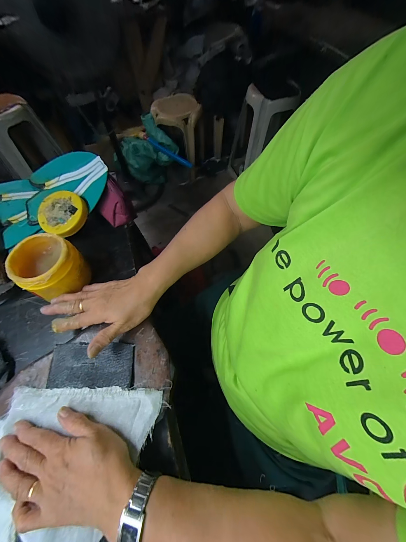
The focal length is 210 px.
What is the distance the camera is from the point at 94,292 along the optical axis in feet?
1.110

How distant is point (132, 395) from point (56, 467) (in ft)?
0.319

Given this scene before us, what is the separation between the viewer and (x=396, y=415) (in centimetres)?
14.4

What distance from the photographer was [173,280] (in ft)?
1.104

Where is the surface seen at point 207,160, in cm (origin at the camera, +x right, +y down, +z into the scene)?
(3.3, -86.3, 166.6)

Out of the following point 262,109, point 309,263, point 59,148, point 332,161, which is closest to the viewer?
point 332,161

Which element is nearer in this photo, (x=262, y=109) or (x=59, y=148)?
(x=262, y=109)

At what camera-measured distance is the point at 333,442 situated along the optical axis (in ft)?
0.604

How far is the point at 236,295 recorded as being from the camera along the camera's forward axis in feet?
1.075

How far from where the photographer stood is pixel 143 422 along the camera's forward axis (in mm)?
271

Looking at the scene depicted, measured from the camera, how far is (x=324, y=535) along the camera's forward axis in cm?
19.0

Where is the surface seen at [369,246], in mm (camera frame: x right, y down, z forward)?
(122, -18, 155)

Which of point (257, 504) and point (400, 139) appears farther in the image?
point (257, 504)

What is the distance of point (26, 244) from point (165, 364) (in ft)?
0.967

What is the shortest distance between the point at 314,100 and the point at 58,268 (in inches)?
14.68

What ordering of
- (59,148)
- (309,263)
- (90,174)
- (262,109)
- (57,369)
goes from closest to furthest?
1. (309,263)
2. (57,369)
3. (90,174)
4. (262,109)
5. (59,148)

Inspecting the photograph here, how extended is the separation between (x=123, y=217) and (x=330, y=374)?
0.440 meters

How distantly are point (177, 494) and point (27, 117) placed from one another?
1.822m

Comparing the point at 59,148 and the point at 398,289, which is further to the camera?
the point at 59,148

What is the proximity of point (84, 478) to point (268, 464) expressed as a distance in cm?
28.5

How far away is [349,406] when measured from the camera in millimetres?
169

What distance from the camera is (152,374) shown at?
0.995ft

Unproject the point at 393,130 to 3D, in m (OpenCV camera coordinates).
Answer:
(0.124, -0.091, 0.138)
